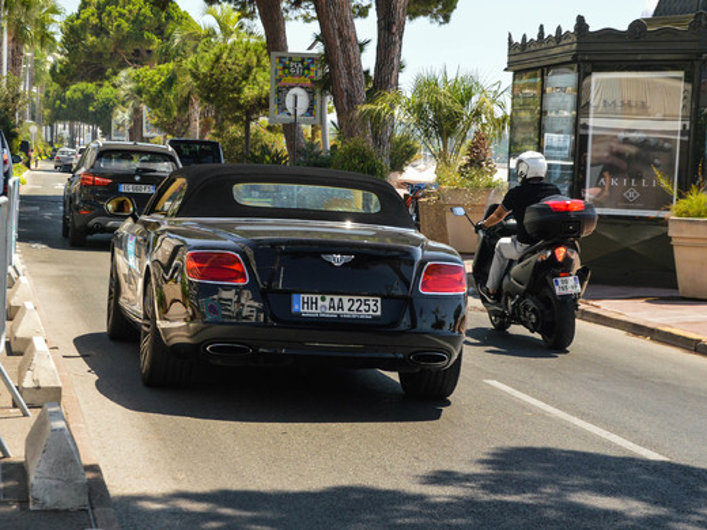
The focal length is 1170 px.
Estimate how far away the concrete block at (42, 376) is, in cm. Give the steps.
Edge pixels: (35, 336), (57, 403)
Physical span ≈ 40.2 cm
Span in the image = √((57 - 35)² + (403 - 336)²) = 71 px
Distance from the camera = focal length · physical span / span in the image = 1170 · 40.2 / 71 = 662.5 cm
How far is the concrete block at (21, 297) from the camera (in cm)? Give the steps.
Edge pixels: (24, 276), (8, 320)
Physical span ≈ 41.3 cm
Span in the image = √((24 - 8)² + (320 - 276)²) = 47 px
Distance from the camera = focal length · physical span / span in the image = 1170 · 41.3 / 47 = 1028.1 cm
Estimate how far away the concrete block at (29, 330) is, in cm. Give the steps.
Edge pixels: (24, 301), (24, 351)
Physical span ≈ 35.9 cm
Span in the image = 351 - 301 = 50 px
Distance from the camera = focal length · physical span / span in the image = 1170 · 35.9 / 50 = 840.1 cm
